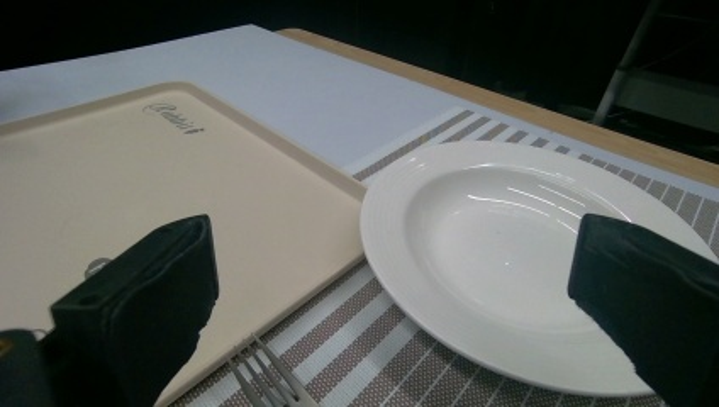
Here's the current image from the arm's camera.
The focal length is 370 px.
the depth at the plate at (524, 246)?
26.1 cm.
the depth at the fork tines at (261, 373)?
19.4 cm.
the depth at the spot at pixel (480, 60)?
158.1 cm.
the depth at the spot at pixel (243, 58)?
57.6 cm.
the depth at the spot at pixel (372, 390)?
18.8 cm.
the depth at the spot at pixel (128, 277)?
6.2 cm.
